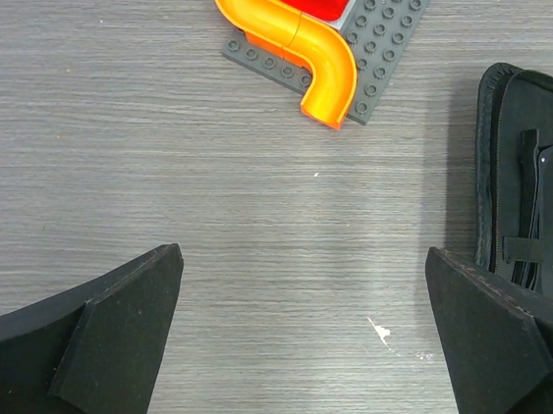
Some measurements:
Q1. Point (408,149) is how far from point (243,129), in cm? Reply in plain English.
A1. Roughly 13.0 cm.

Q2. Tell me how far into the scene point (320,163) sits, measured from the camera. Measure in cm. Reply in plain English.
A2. Roughly 32.7 cm from the viewpoint.

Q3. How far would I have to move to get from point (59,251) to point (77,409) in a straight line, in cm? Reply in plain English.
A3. Around 28.1 cm, point to point.

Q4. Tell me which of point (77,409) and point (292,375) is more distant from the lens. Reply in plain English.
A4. I think point (292,375).

